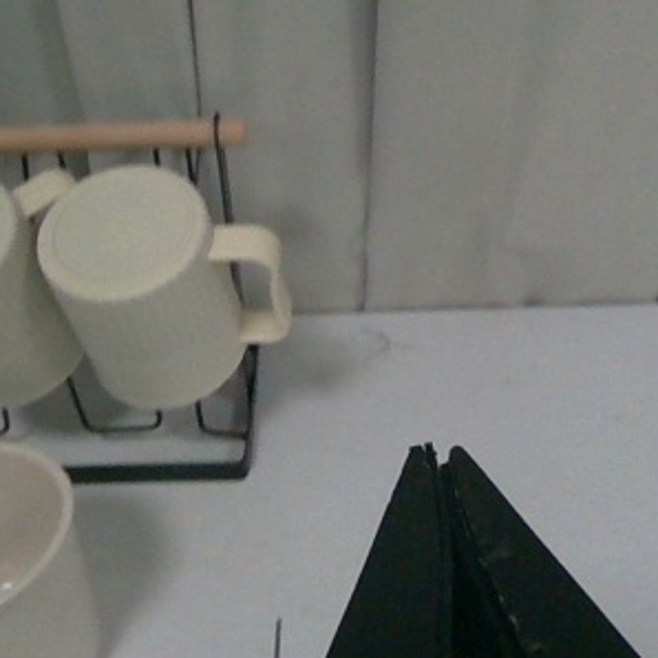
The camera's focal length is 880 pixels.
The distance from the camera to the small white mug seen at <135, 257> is 36.8cm.
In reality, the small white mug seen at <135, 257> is 9.2cm wide.
